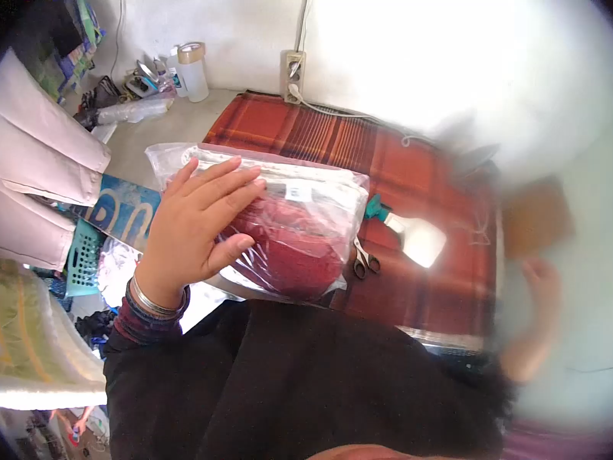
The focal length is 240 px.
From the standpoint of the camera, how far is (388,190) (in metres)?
0.64

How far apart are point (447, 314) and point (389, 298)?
17.3 centimetres

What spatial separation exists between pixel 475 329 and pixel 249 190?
659mm

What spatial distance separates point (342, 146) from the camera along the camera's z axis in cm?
68.7

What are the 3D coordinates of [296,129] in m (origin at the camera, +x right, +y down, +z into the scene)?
(-0.032, -0.316, 0.695)

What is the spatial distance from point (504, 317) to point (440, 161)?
55.9 cm

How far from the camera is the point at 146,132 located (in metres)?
0.70

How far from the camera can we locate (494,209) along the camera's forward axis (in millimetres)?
612

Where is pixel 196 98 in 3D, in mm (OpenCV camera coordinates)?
(-424, -507, 732)

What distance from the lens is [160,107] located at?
72.0 cm

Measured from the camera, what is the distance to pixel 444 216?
0.60 meters

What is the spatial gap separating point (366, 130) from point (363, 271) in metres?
0.47

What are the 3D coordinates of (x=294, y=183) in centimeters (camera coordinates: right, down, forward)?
(-1.3, -4.8, 24.4)

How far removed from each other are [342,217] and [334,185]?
3.9cm

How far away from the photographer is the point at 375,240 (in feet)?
1.84

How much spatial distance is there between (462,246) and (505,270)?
0.23 metres

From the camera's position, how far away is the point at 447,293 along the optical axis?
1.705 feet

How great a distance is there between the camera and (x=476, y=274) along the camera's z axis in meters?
0.54
